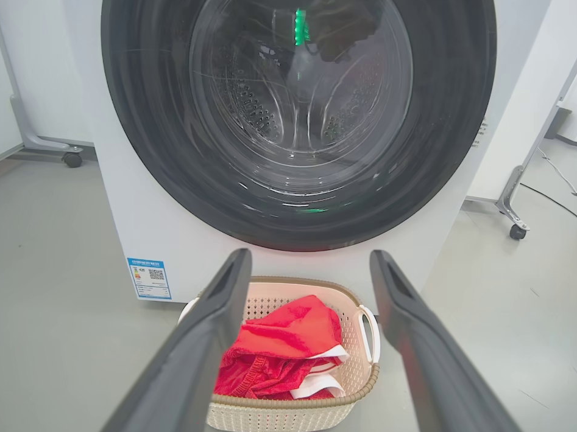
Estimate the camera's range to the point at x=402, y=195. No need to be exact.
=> 43 cm.
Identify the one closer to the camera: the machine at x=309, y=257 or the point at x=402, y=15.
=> The point at x=402, y=15.
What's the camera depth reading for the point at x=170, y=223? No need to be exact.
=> 54 cm.
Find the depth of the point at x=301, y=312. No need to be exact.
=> 50 cm.
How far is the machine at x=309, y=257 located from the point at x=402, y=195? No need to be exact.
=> 21 cm.
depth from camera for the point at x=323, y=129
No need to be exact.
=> 46 cm.
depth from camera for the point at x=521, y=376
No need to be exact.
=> 52 cm.
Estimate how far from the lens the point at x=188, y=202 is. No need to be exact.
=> 48 cm.
